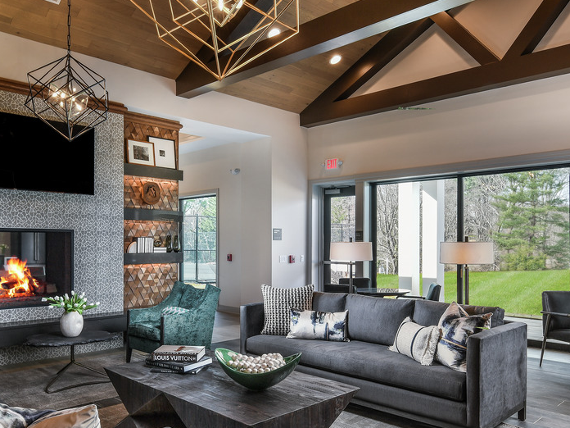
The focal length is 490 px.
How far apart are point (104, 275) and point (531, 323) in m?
5.35

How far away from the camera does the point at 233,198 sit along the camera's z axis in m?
8.58

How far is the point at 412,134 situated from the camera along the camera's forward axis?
23.5 feet

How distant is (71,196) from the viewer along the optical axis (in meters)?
5.60

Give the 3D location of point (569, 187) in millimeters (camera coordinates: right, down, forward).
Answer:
(3384, -300, 6044)

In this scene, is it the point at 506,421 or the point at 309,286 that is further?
the point at 309,286

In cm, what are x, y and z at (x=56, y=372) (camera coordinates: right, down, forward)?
(-230, 159, 479)

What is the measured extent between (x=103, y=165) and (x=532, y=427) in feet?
16.6

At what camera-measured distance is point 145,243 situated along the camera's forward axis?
255 inches

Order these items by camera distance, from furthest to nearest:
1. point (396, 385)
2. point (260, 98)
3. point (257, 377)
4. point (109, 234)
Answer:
1. point (260, 98)
2. point (109, 234)
3. point (396, 385)
4. point (257, 377)

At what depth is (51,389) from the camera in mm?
4153

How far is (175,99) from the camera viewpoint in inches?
261

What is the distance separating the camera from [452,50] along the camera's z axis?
6621mm

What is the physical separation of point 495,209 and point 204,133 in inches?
169

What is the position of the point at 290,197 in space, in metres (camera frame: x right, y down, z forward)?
(0.08, -0.26, 8.19)

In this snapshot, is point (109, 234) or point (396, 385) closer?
point (396, 385)

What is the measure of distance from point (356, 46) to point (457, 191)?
249 centimetres

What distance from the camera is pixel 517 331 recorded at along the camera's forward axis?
348 cm

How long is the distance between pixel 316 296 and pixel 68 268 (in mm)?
2913

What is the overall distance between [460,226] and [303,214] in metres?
2.60

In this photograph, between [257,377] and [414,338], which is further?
[414,338]

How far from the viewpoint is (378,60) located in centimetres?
730

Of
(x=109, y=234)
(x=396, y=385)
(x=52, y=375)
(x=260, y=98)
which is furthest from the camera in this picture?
(x=260, y=98)
